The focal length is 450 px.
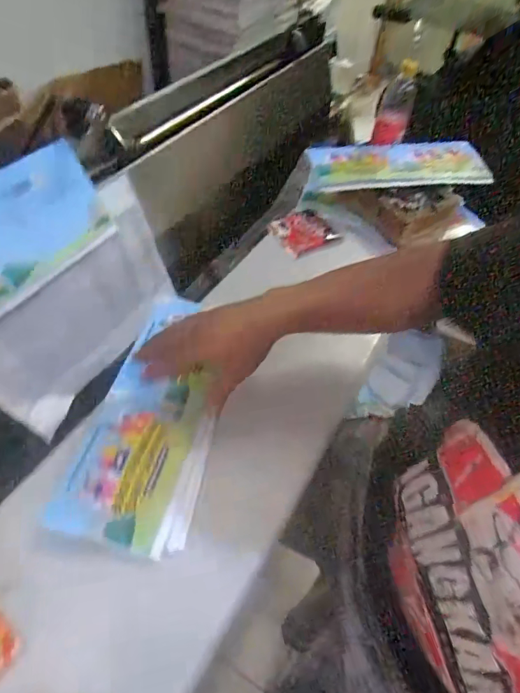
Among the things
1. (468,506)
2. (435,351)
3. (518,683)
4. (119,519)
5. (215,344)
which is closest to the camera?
(518,683)

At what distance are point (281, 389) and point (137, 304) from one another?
0.827 feet

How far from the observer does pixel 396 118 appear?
0.792 meters

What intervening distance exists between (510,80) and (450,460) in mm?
797

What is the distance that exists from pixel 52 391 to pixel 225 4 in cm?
101.2

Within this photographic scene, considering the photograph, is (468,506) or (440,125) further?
(440,125)

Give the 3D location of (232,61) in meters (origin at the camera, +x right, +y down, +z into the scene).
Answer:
(-0.045, -0.465, 0.731)

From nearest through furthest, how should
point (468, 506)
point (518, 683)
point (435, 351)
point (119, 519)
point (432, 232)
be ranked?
point (518, 683) → point (468, 506) → point (119, 519) → point (435, 351) → point (432, 232)

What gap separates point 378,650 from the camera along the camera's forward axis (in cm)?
49.2

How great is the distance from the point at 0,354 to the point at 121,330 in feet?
0.612

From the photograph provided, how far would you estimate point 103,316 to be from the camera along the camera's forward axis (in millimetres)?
626

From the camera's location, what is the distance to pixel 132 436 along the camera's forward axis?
0.481m

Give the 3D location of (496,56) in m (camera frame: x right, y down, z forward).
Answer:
(0.420, -0.517, 0.798)

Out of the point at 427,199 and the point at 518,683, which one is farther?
the point at 427,199

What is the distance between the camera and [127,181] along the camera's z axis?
591mm

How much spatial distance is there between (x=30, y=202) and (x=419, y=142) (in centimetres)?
66.5

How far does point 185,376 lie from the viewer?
1.697ft

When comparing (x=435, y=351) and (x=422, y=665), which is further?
(x=435, y=351)

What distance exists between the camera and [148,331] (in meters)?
0.590

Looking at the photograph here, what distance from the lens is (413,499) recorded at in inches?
15.42

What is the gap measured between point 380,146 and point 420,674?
773 mm

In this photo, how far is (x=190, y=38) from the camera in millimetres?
1204

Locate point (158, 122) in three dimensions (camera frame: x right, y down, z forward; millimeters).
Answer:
(-150, -331, 662)
